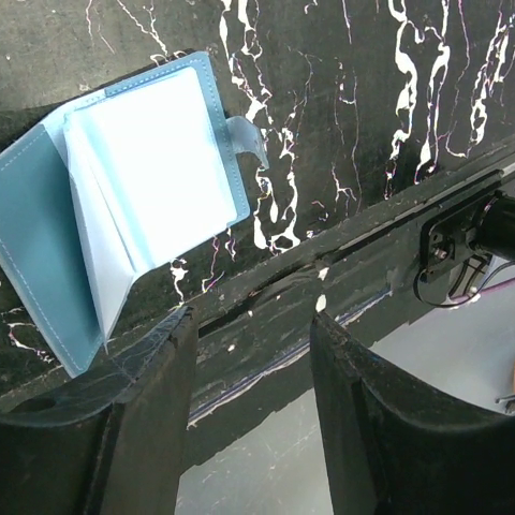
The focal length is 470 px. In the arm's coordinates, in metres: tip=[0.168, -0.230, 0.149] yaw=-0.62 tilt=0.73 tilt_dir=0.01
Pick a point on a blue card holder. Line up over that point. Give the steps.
Blue card holder: at (18, 203)
Where the gripper would land: (111, 206)
Offset right in the image: about -0.047 m
Offset up in the image: about 0.023 m
Image right, in the arm's axes = (cos(yaw), sin(yaw)) = (cos(-0.62), sin(-0.62)) = (0.814, -0.581)
Image up, in the arm's axes = (-sin(yaw), cos(yaw)) = (0.581, 0.814)
Move = offset right * image right + offset up * image up = -0.047 * (0.814, -0.581) + 0.023 * (0.581, 0.814) = (-0.025, 0.046) m
Goal = tip + move = (0.168, -0.230) + (-0.025, 0.046) = (0.143, -0.184) m
Length of the move = sqrt((-0.025)^2 + 0.046^2) = 0.052 m
Lined up to begin with (within 0.02 m)? 0.052 >= 0.02, so no
